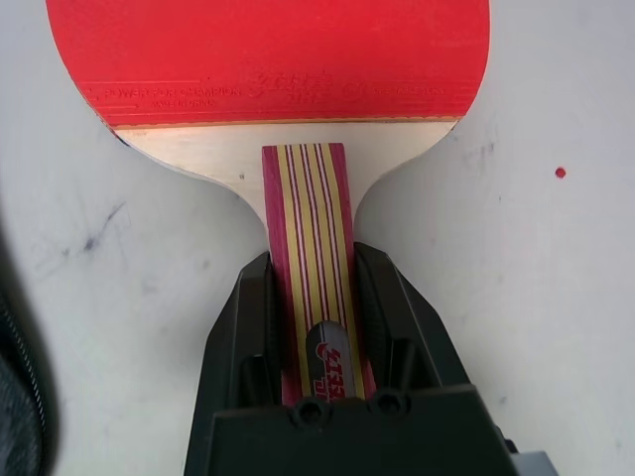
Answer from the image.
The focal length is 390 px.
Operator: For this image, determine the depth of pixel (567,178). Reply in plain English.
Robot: Roughly 17.5 cm.
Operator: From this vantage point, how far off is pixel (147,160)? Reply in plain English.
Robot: 14.4 cm, roughly.
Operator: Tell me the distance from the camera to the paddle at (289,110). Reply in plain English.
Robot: Estimated at 12.5 cm.
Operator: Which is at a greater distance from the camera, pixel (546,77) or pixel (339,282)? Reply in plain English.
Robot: Pixel (546,77) is further away.
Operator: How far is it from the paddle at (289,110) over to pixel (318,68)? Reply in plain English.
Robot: ~1.7 cm
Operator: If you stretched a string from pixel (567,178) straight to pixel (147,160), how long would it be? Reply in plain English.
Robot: Best guess: 17.9 cm.
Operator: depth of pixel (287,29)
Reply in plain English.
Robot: Close to 12.4 cm.
